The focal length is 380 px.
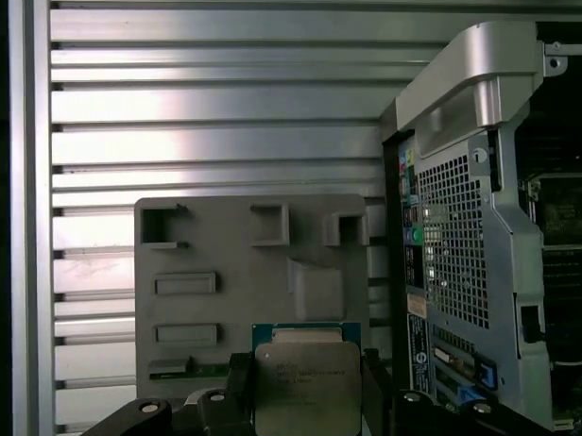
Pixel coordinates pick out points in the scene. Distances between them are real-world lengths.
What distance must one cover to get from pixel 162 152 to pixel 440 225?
25.5 centimetres

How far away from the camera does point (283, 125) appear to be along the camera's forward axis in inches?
14.52

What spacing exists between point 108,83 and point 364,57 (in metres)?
0.25

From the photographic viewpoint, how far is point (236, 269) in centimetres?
34.9

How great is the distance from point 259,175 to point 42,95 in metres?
0.22

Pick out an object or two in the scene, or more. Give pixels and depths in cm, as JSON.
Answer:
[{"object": "counter", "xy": [221, 93], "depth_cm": 36.4}, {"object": "grey fixture plate", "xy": [221, 264], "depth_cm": 34.8}]

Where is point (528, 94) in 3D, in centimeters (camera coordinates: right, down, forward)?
(13.4, -6.9, 21.2)

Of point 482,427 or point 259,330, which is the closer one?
point 482,427

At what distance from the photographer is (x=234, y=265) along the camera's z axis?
0.35 metres

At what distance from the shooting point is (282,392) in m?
0.15

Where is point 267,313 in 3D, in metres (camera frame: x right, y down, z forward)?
(-0.022, 0.090, 0.350)

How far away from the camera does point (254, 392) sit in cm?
14.6

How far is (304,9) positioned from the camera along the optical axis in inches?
14.81

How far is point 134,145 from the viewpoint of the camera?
1.160ft

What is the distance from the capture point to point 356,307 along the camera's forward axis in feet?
1.18

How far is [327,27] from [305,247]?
0.22m

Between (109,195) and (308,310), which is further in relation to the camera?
(109,195)

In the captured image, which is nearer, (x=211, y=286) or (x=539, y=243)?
(x=539, y=243)
